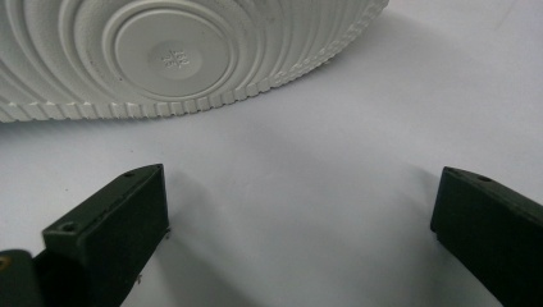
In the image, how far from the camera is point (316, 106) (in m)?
0.122

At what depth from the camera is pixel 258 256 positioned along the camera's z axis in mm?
95

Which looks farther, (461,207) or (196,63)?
(196,63)

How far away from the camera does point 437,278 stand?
92mm

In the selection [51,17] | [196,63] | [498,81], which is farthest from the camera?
[498,81]

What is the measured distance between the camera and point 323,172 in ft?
0.356

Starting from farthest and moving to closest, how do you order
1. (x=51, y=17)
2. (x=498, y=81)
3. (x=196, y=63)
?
(x=498, y=81)
(x=196, y=63)
(x=51, y=17)

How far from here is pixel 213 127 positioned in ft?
0.386

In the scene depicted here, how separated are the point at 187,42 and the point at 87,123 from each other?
0.065 meters

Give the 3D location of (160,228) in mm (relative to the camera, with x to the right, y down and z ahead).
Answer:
(-32, 22, 80)

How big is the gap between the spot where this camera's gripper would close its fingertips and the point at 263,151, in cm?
1.4

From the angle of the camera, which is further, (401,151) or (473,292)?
(401,151)

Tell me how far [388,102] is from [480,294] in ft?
0.254

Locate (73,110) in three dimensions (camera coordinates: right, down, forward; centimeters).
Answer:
(-7.1, -1.5, 10.0)

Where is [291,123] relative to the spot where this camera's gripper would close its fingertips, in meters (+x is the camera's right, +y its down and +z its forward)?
(0.000, -0.019, 0.006)

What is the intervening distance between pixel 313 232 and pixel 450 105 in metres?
0.084

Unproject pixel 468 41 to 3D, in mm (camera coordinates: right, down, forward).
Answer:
(99, -56, 139)

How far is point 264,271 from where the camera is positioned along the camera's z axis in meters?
0.092

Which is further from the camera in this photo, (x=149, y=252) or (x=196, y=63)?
(x=196, y=63)

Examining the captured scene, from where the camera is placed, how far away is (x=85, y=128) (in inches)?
4.68

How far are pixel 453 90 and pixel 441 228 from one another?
0.235ft

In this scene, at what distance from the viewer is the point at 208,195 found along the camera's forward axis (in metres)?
0.105

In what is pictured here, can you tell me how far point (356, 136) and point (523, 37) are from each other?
108 millimetres

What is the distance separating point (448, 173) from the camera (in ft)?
0.254

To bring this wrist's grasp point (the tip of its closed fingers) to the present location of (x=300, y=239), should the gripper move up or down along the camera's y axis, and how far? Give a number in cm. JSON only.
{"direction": "down", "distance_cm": 2.4}

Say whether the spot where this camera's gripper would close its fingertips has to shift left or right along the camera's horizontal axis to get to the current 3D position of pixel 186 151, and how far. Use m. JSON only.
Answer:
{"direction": "left", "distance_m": 0.043}

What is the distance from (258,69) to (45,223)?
3.58 inches
